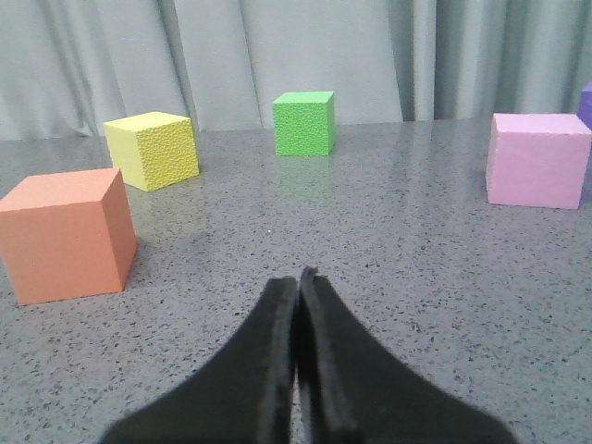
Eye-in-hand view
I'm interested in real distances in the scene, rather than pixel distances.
Q: What's the straight distance from the spot at [263, 87] over to the spot at [197, 218]?
A: 307 millimetres.
Q: Identify the one closer to the camera: the spot at [21, 236] or the spot at [454, 53].
A: The spot at [21, 236].
Q: which one closer to camera, the spot at [575, 128] or the spot at [263, 87]?
A: The spot at [575, 128].
Q: How far away does the spot at [500, 301] sit from the point where this was shot?
A: 251 millimetres.
